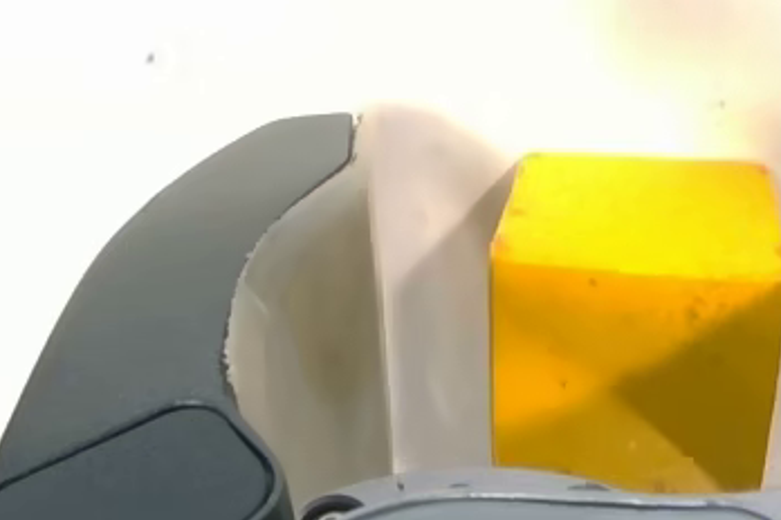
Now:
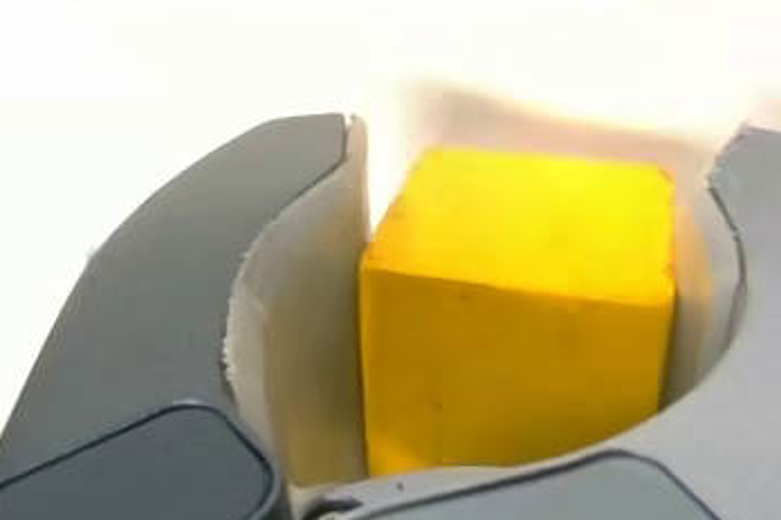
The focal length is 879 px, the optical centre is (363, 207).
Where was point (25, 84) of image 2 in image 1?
[59, 131]
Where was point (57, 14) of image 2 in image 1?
[114, 64]
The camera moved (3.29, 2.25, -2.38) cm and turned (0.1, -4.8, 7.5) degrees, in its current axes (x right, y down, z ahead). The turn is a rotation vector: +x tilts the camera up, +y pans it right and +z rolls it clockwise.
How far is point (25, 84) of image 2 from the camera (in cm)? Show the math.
Match in image 1: (59, 131)
Lens distortion: small
Corrected for the turn = (59, 131) rotated by (-0.1, 4.8, -7.5) degrees = (132, 169)
Shift in x = 132 - 25 = 107 px
Pixels from centre = 132 - 363 = -231 px
Depth = (focal length · move right - pixels from centre · move ahead) / shift = (879 · 3.29 - (-231) · (-2.38)) / 107 = (2891.91 - 549.78) / 107 = 2342.13 / 107 = 21.9 cm
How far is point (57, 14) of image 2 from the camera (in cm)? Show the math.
Match in image 1: (114, 64)
Lens distortion: small
Corrected for the turn = (114, 64) rotated by (-0.1, 4.8, -7.5) degrees = (176, 97)
Shift in x = 176 - 57 = 119 px
Pixels from centre = 176 - 363 = -187 px
Depth = (focal length · move right - pixels from centre · move ahead) / shift = (879 · 3.29 - (-187) · (-2.38)) / 119 = (2891.91 - 445.06) / 119 = 2446.85 / 119 = 20.6 cm
